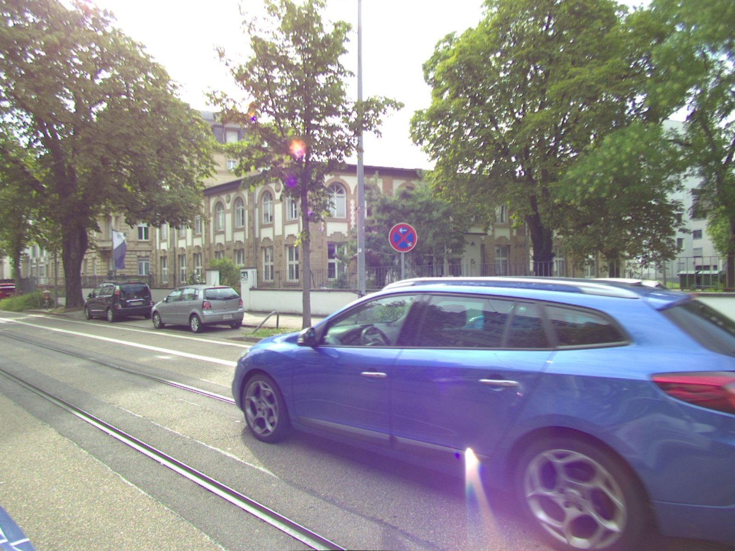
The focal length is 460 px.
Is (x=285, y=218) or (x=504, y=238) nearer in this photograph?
(x=285, y=218)

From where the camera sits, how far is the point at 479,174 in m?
21.2

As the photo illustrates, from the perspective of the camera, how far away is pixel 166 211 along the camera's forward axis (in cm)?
2061

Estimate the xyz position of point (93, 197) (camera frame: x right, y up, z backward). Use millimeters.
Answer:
(-12886, 3562, -20977)

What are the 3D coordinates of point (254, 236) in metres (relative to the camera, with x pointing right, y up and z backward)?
(-7.41, 2.50, -29.66)

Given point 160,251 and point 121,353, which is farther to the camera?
point 160,251

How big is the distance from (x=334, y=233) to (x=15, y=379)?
2063cm

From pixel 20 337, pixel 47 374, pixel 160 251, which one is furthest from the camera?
pixel 160 251

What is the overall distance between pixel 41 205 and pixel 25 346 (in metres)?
16.1

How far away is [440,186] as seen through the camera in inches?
942

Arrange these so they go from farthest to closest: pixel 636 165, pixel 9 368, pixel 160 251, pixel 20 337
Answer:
pixel 160 251
pixel 636 165
pixel 20 337
pixel 9 368

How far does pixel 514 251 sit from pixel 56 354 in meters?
28.0

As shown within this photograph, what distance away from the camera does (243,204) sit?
101 feet

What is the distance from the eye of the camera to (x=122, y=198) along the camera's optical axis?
2206cm

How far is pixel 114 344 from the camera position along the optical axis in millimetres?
11004

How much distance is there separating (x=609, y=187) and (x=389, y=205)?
889cm

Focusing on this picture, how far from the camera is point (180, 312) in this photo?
47.0 feet

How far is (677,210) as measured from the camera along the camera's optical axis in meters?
17.2

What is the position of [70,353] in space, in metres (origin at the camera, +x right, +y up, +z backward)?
(-6.42, -1.65, -9.64)

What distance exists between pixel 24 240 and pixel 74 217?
467 inches

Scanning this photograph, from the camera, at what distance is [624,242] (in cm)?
1766

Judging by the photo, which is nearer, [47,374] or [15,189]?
[47,374]

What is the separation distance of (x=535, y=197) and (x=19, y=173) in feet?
85.5
